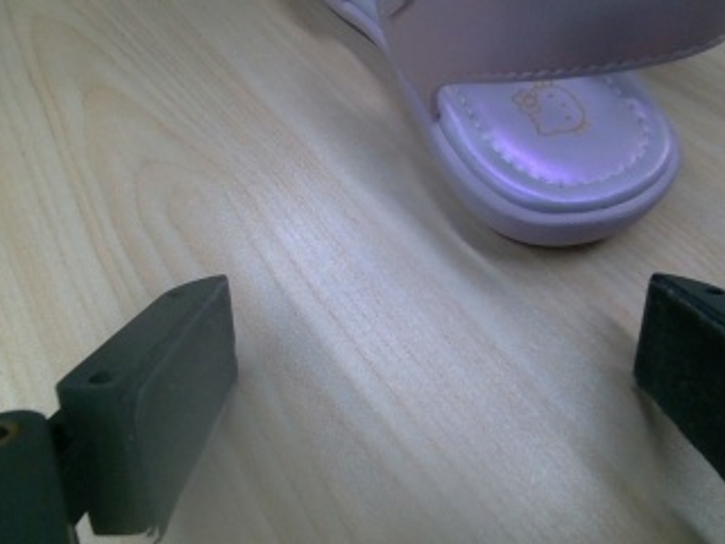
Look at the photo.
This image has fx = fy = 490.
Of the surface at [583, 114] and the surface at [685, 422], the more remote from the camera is the surface at [583, 114].
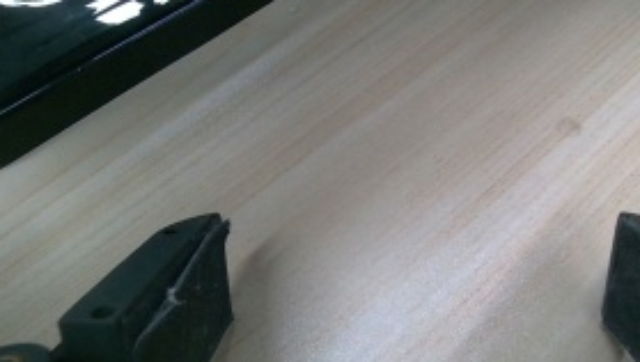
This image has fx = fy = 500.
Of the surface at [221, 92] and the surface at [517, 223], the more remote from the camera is the surface at [221, 92].
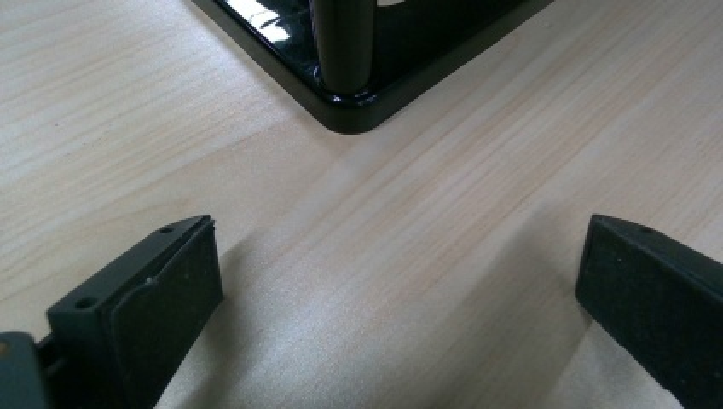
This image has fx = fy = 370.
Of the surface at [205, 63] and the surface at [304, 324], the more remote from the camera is the surface at [205, 63].
